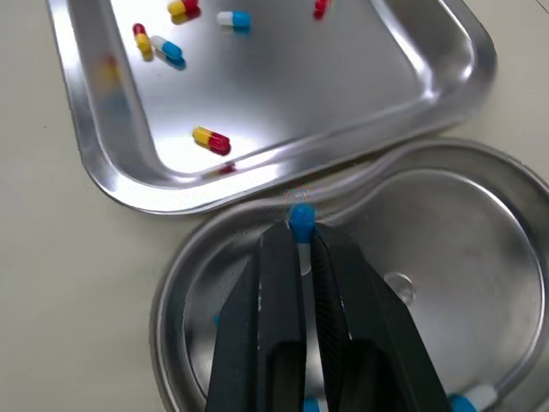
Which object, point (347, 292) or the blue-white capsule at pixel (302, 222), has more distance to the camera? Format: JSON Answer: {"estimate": "blue-white capsule at pixel (302, 222)"}
